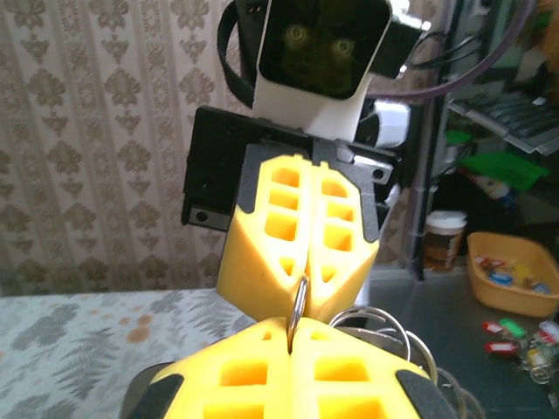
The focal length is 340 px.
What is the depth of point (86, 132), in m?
0.676
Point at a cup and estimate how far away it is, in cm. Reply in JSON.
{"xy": [444, 236], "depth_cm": 79.3}
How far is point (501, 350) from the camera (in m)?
0.591
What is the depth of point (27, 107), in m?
0.650
